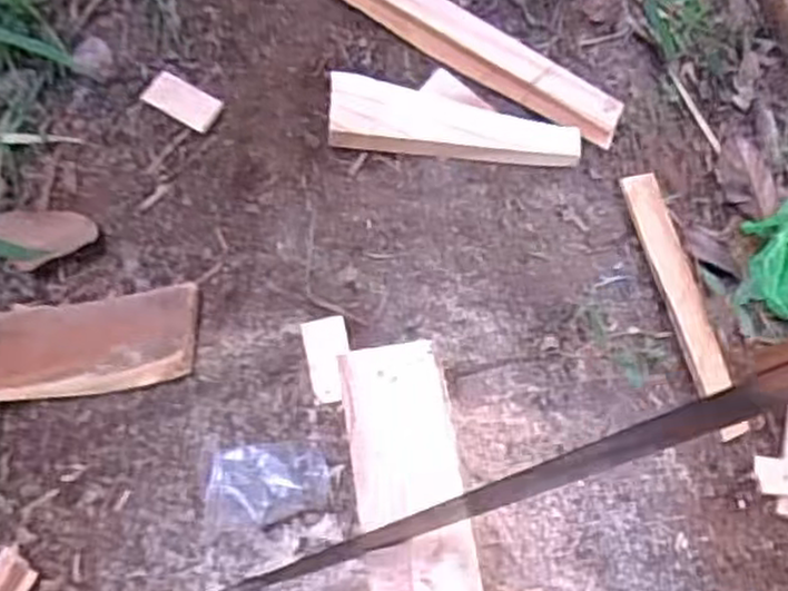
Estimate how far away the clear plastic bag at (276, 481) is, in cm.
64.9
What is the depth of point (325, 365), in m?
0.698
